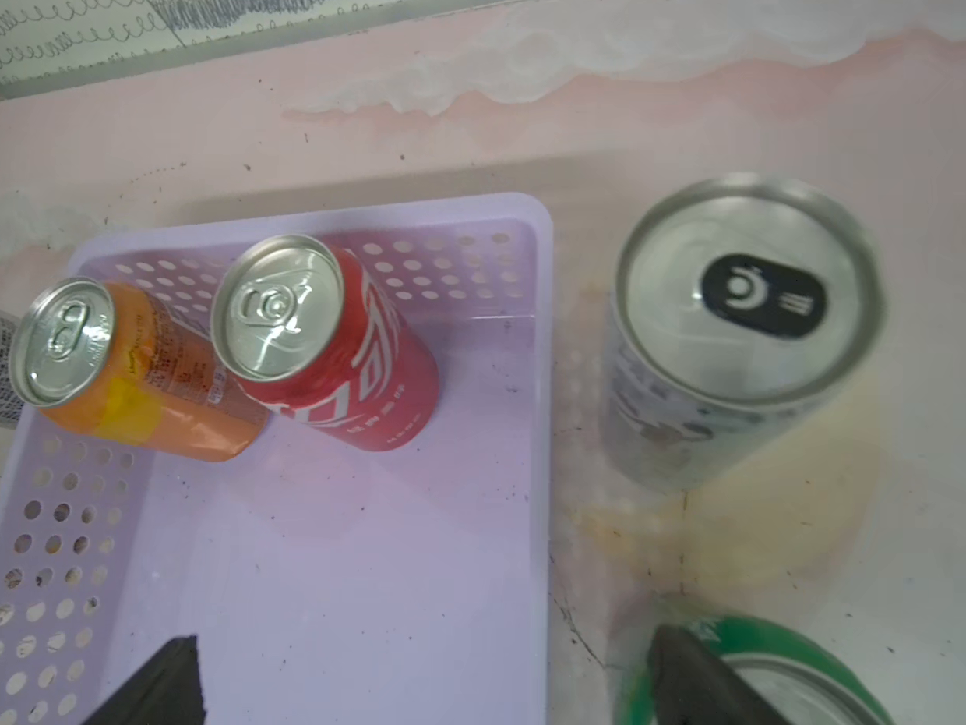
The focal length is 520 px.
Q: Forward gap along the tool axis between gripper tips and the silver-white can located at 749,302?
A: about 48 millimetres
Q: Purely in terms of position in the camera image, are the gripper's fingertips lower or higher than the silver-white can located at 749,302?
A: lower
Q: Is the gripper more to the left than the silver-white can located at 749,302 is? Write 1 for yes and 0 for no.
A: 1
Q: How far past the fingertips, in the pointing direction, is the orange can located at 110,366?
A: about 125 millimetres
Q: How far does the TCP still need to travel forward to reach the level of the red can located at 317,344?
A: about 103 millimetres
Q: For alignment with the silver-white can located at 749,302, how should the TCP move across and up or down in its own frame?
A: right 72 millimetres and up 47 millimetres
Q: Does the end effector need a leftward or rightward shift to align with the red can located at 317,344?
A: left
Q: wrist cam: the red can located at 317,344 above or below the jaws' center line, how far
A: up 11 millimetres
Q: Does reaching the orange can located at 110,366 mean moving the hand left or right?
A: left
